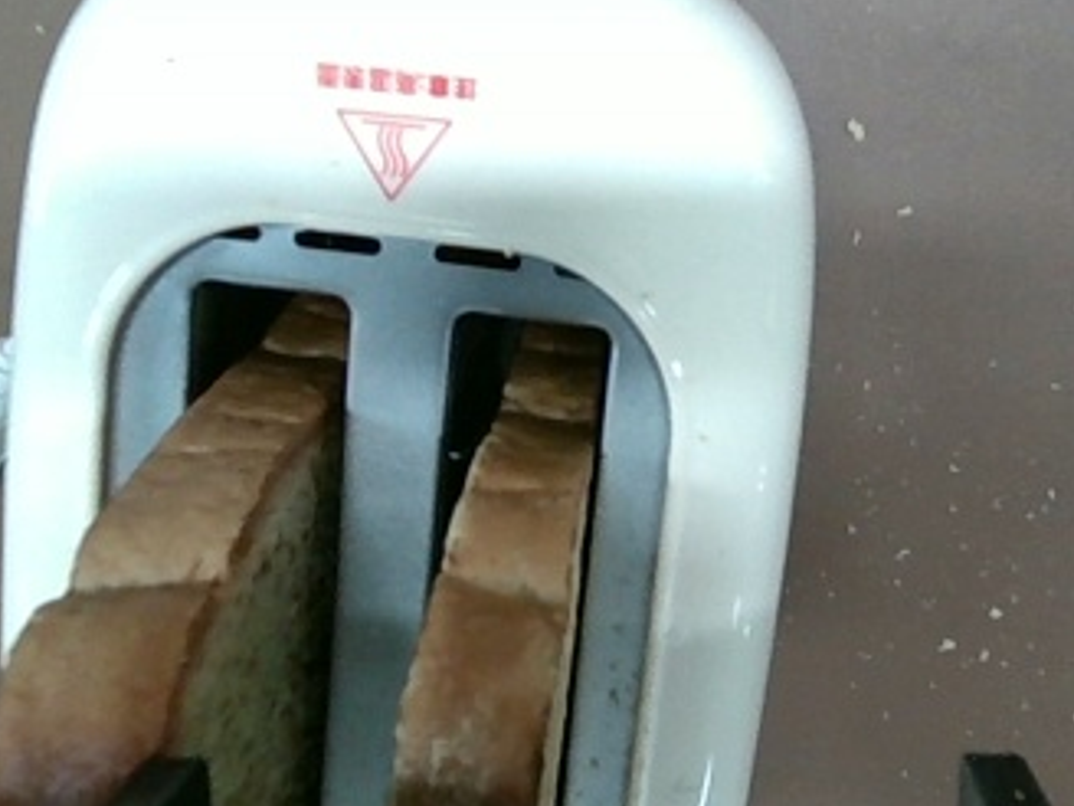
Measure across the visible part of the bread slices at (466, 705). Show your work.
True size: about 1.9 cm
Endpoints: (404, 698), (563, 718)
Size in the image = sqrt((563 - 404)^2 + (718 - 698)^2) = 160 px
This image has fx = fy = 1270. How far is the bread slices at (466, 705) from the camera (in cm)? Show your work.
Distance from the camera = focal length * true size / size in the image = 1270 * 1.9 / 160 = 15.1 cm
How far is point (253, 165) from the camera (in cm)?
18.9
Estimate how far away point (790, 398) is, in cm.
20.4
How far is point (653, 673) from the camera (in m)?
0.20
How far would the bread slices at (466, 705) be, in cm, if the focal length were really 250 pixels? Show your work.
Distance from the camera = focal length * true size / size in the image = 250 * 1.9 / 160 = 3.0 cm
